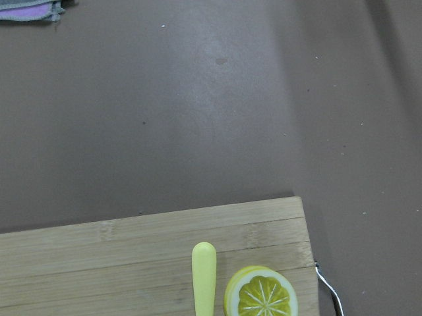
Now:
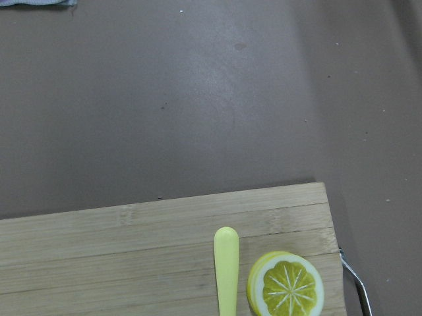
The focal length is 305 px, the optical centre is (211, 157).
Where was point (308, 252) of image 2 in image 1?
[285, 266]
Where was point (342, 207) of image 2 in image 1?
[319, 220]
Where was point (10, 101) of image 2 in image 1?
out of view
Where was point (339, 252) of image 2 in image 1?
[314, 266]
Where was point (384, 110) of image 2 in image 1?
[361, 123]
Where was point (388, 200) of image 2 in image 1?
[364, 213]
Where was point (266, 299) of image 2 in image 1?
[241, 314]
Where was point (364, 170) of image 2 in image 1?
[341, 184]
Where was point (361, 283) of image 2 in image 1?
[337, 296]
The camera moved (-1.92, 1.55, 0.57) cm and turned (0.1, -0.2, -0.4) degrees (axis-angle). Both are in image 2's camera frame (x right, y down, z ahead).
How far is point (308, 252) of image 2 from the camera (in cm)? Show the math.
In image 1: (285, 266)
Lens distortion: small
With the camera's turn undone = (285, 266) rotated by (-0.1, 0.2, 0.4) degrees = (285, 267)
Disparity in x = 285 - 308 = -23 px
Pixels from centre = 285 - 211 = 74 px
Depth = (focal length * move right - pixels from centre * move ahead) / disparity = (305 * (-1.92) - 74 * 0.57) / (-23) = (-585.6 - 42.18) / (-23) = -627.78 / (-23) = 27.3 cm
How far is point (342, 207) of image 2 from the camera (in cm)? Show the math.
In image 1: (319, 220)
Lens distortion: small
With the camera's turn undone = (319, 220) rotated by (-0.1, 0.2, 0.4) degrees = (320, 221)
Disparity in x = 320 - 342 = -22 px
Pixels from centre = 320 - 211 = 109 px
Depth = (focal length * move right - pixels from centre * move ahead) / disparity = (305 * (-1.92) - 109 * 0.57) / (-22) = (-585.6 - 62.13) / (-22) = -647.73 / (-22) = 29.4 cm
